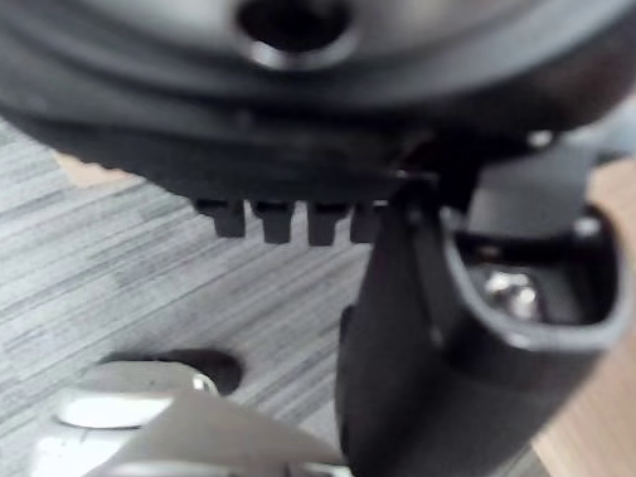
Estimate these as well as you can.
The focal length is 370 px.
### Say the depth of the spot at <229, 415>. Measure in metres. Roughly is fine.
0.15 metres

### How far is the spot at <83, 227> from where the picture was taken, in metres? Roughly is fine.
0.56 metres

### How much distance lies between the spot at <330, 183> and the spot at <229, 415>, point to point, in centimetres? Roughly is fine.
12 centimetres

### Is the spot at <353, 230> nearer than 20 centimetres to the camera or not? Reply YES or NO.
YES

